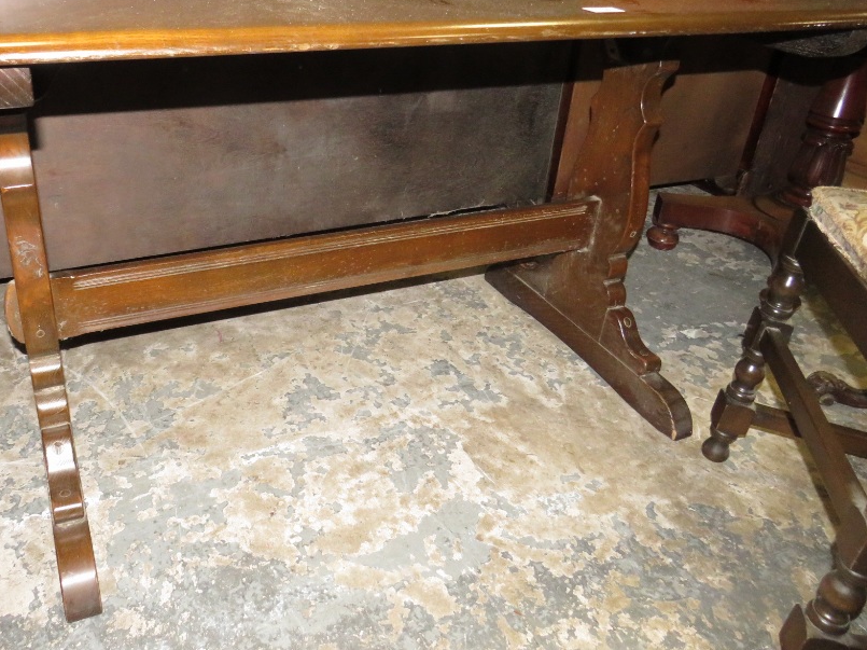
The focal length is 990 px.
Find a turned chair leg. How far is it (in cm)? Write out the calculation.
Pixel: (753, 359)
Edges: (712, 460), (792, 251)
Span in the image = √((792 - 712)² + (460 - 251)²) = 224 px
Physical span ≈ 33.6 cm
Distance = focal length × physical span / span in the image = 990 × 33.6 / 224 = 148.5 cm
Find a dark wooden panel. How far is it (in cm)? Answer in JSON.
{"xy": [220, 151], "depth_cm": 177.6}
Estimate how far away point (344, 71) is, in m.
1.797
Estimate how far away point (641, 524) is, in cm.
139.6
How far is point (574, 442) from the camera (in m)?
1.547
